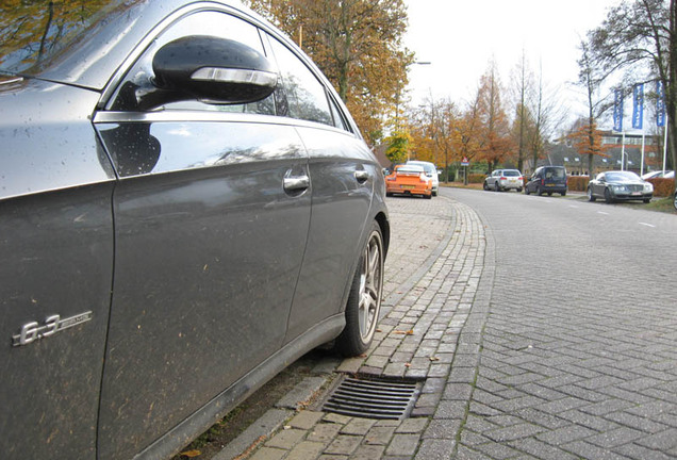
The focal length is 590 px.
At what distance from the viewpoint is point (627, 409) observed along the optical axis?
2953 millimetres

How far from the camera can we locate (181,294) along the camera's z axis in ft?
5.52

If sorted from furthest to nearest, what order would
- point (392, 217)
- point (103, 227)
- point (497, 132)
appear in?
point (497, 132) → point (392, 217) → point (103, 227)

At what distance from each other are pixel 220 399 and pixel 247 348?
0.69 ft

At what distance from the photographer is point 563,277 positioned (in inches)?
269

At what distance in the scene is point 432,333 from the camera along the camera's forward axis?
4.44 m

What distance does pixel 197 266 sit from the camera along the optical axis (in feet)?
5.72

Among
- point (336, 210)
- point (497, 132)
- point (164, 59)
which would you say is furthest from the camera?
point (497, 132)

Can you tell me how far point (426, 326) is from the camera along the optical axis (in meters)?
4.67

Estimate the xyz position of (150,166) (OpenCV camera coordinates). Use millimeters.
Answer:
(-499, -168, 1577)

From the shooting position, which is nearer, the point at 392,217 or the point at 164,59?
the point at 164,59

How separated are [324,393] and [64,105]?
7.49ft

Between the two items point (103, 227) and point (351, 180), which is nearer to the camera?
point (103, 227)

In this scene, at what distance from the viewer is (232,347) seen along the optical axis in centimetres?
206

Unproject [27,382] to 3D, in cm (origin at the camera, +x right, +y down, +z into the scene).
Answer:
(-62, 31, 119)

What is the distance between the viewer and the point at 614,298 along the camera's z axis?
220 inches

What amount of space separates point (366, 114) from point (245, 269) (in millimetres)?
26671

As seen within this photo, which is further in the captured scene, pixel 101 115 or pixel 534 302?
pixel 534 302

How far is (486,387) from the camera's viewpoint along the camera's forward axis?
329 centimetres

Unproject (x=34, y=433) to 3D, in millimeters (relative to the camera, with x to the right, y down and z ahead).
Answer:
(-625, 419, 1221)

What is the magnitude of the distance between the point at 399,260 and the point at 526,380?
4.88 metres

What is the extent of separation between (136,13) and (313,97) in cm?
149

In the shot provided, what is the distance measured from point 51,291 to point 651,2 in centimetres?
2755
